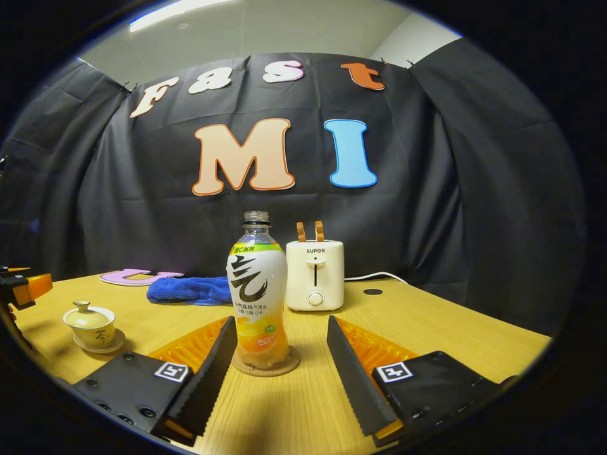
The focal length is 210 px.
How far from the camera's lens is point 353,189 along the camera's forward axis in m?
0.88

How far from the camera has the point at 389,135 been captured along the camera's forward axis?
90.1 centimetres

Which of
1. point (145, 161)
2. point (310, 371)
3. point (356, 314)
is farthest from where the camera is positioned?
point (145, 161)

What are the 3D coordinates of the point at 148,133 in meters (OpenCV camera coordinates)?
(-0.891, -0.647, 0.806)

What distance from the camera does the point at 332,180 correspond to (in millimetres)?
869

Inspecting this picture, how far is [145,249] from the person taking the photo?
2.565 ft

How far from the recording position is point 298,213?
85.3 centimetres

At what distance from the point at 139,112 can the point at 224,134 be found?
0.81 meters

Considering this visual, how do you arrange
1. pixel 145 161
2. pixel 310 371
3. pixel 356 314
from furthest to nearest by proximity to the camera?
pixel 145 161, pixel 356 314, pixel 310 371

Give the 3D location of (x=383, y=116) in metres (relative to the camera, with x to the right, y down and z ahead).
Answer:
(0.458, -0.696, 0.910)

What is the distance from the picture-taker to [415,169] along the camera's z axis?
2.893 feet

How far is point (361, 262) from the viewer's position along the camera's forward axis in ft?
2.78

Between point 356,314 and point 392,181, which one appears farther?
point 392,181

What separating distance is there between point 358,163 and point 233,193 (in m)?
0.59

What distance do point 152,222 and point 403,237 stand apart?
1.21m

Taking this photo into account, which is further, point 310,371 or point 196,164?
point 196,164

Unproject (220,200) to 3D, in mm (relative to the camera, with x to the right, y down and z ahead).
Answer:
(-362, -139, 827)

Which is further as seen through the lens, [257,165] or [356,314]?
[257,165]

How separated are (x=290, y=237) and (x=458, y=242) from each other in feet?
2.73

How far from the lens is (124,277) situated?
611mm

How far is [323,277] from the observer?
48.0 centimetres

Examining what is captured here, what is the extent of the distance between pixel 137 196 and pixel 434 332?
1.31 metres

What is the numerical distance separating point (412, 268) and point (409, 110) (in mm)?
1018
